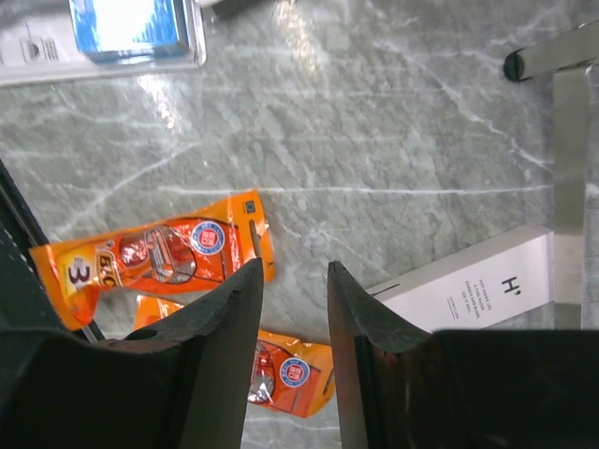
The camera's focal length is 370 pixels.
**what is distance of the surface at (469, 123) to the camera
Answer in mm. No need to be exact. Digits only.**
290

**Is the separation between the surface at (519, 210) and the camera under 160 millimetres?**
no

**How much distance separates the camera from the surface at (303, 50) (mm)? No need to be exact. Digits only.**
274

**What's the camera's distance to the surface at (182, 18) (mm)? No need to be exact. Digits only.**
254

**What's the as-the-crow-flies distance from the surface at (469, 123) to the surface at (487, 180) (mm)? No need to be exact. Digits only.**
49

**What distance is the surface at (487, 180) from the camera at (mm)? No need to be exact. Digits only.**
301

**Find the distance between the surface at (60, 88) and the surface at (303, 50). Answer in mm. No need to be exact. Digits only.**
186

